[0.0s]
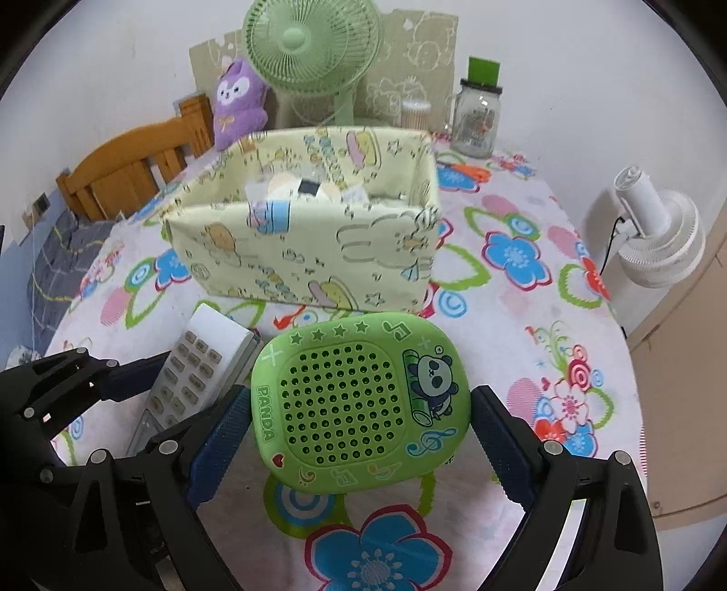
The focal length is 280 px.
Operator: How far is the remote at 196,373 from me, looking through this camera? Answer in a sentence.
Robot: The range from the camera to the remote at 196,373 is 12.2 centimetres.
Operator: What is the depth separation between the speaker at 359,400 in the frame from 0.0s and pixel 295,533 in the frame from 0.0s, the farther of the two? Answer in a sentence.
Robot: Along the optical axis, pixel 295,533 in the frame from 0.0s is offset behind the speaker at 359,400 in the frame from 0.0s by 2.1 centimetres.
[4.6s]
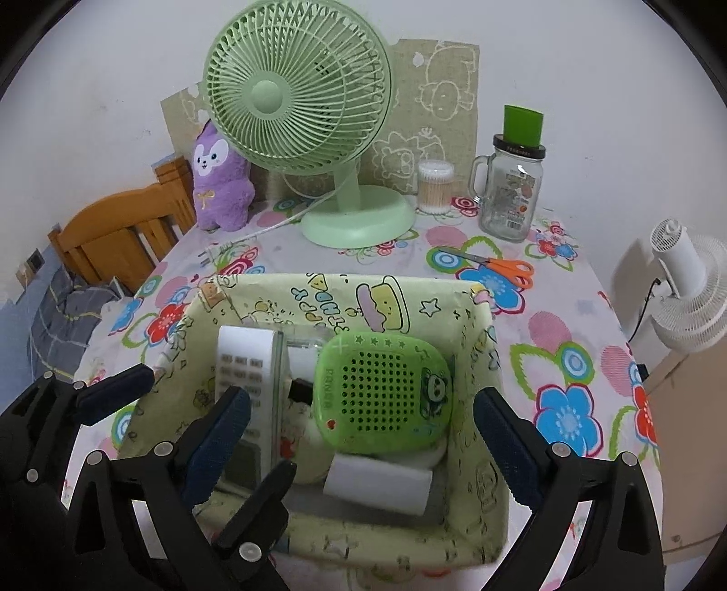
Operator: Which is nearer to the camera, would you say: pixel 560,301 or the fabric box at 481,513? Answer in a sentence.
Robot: Pixel 560,301 and the fabric box at 481,513 differ in depth, and the closer of them is the fabric box at 481,513.
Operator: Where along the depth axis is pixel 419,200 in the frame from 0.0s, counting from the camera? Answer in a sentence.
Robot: As far as I can tell, pixel 419,200 in the frame from 0.0s is 18.4 centimetres from the camera.
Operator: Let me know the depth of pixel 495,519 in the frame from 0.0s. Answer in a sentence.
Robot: Pixel 495,519 in the frame from 0.0s appears at a camera distance of 12.4 centimetres.
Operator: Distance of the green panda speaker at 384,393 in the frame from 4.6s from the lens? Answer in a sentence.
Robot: From the lens, the green panda speaker at 384,393 in the frame from 4.6s is about 15.6 centimetres away.
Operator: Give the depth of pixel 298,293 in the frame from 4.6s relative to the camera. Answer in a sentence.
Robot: Measured from the camera, pixel 298,293 in the frame from 4.6s is 18.3 centimetres away.
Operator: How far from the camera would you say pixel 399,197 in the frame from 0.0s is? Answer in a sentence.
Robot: The distance from the camera to pixel 399,197 in the frame from 0.0s is 27.9 centimetres.
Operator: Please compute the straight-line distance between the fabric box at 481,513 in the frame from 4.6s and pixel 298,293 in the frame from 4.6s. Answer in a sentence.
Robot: From the fabric box at 481,513 in the frame from 4.6s to pixel 298,293 in the frame from 4.6s it is 16.6 centimetres.
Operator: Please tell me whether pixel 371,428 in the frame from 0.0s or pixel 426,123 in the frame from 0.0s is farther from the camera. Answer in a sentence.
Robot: Of pixel 371,428 in the frame from 0.0s and pixel 426,123 in the frame from 0.0s, the more distant from the viewpoint is pixel 426,123 in the frame from 0.0s.
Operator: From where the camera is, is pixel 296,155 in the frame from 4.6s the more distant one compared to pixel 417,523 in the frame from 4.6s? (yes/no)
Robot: Yes.
